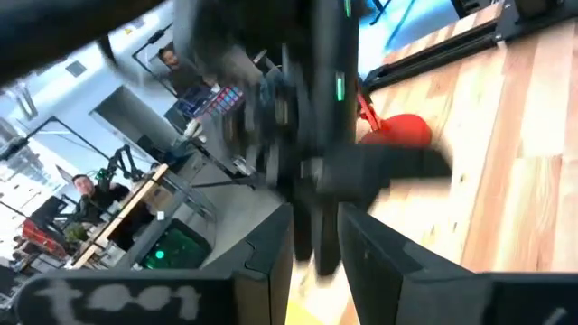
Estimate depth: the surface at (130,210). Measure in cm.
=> The depth is 280 cm.
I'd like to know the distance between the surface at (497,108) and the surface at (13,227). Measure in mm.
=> 4413 mm
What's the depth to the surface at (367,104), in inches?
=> 20 in or so.
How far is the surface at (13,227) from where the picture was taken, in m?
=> 3.19 m, roughly.
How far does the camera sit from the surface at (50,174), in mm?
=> It's 3602 mm away.
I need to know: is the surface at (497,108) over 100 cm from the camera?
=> No
